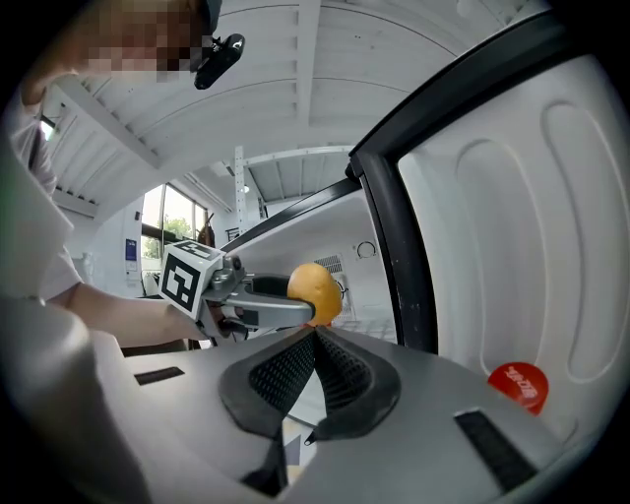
For this image, determine the depth of the point at (364,162). No need to be exact. Its depth is about 11 cm.
For this image, determine the depth of the point at (250,243). No need to be exact. Its depth is about 27 cm.
For this image, determine the depth of the point at (436,173). No need to be exact. Its depth is about 6 cm.
For this image, determine the depth of the point at (253,129). No need to be exact. Its depth is about 133 cm.
